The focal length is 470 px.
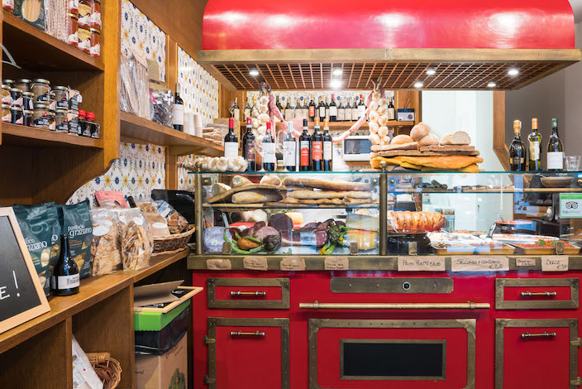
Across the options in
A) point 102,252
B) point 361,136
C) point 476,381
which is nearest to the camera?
point 102,252

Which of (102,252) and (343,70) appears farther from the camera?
(343,70)

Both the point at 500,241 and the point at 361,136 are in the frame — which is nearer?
the point at 500,241

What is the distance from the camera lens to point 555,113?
19.7 feet

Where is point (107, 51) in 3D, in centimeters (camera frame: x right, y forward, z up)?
(-74, 197, 58)

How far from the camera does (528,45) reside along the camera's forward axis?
284cm

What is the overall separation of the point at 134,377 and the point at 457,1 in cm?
276

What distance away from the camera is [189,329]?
9.85ft

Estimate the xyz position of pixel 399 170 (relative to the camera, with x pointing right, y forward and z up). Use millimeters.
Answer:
(642, 2714, 143)

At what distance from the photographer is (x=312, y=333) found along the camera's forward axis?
276cm

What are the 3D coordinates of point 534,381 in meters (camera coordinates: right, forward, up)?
(1.44, 2.70, -1.10)

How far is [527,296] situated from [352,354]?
1080 millimetres

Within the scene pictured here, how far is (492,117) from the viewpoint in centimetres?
557

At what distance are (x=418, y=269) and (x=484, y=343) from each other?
59cm

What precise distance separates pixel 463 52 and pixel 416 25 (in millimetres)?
340

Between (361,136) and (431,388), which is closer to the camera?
(431,388)

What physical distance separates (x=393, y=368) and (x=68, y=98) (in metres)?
2.20

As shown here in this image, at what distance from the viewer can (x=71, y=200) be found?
2.40m

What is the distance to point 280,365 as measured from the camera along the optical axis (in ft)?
9.18

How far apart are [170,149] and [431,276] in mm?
2198

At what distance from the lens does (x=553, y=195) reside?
271cm

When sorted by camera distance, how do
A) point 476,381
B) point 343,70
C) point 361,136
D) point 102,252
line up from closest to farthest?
1. point 102,252
2. point 476,381
3. point 343,70
4. point 361,136

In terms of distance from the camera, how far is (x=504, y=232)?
9.56 ft
